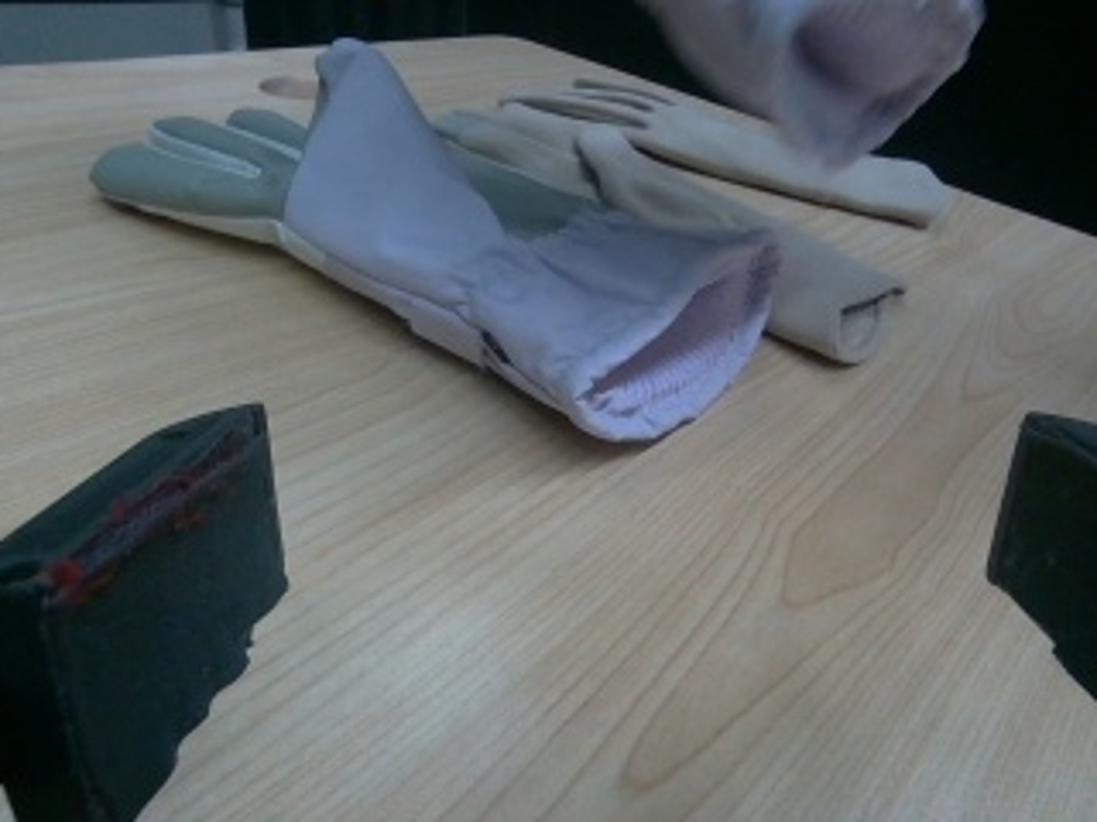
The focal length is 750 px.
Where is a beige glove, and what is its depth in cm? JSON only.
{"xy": [882, 186], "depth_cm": 39.1}
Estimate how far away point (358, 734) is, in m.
0.130
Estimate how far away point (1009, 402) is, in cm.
25.2
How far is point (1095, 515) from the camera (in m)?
0.076
